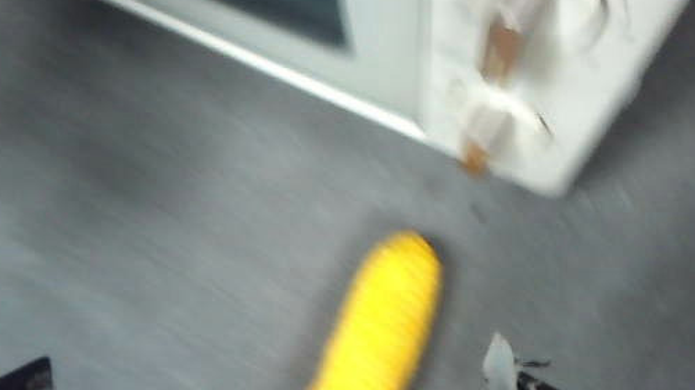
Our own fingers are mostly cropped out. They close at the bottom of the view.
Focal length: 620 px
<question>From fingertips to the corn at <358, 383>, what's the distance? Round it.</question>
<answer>about 15 centimetres</answer>
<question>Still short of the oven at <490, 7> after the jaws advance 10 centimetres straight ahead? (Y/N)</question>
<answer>N</answer>
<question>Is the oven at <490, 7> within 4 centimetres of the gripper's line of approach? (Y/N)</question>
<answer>N</answer>
